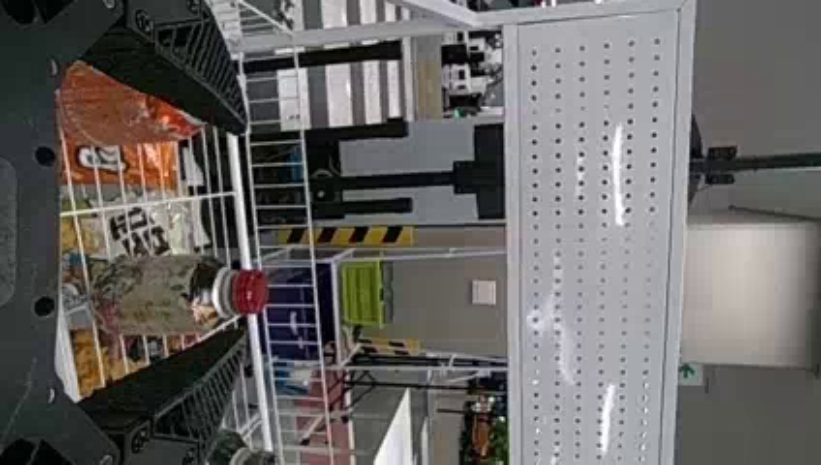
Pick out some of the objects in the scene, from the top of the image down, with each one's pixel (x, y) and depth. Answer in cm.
orange snack bag: [97, 109]; 29.4 cm
white perforated metal panel: [597, 119]; 45.1 cm
orange snack bag: [155, 165]; 50.1 cm
green plastic crate: [363, 283]; 199.1 cm

